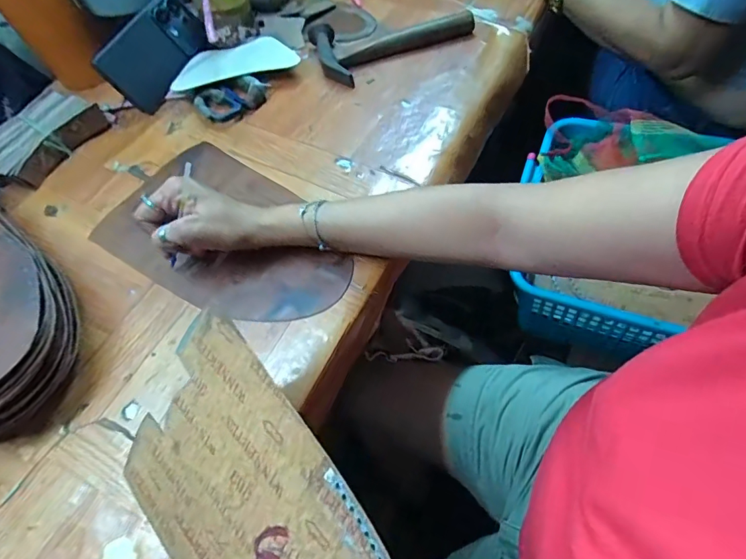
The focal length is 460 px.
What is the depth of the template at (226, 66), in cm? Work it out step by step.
Edges: (170, 84), (300, 56)
Real size ~ 17.1 cm
Size in the image = sqrt((300 - 170)**2 + (84 - 56)**2) = 133 px
Distance from the camera = focal length * real size / size in the image = 460 * 17.1 / 133 = 59.1 cm
